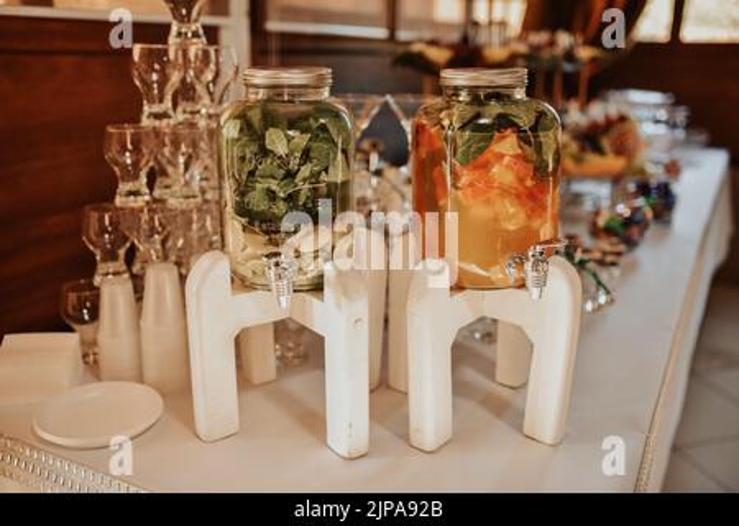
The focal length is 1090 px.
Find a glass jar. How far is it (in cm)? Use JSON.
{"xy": [488, 170], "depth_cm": 126.4}
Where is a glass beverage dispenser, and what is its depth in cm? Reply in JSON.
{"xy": [284, 176], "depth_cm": 124.8}
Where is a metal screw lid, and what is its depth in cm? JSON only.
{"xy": [288, 76], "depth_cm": 123.5}
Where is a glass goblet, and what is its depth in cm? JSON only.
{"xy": [184, 163], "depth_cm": 151.8}
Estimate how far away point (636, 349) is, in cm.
159.9
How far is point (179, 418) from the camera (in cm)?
135.8
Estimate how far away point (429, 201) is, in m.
1.329
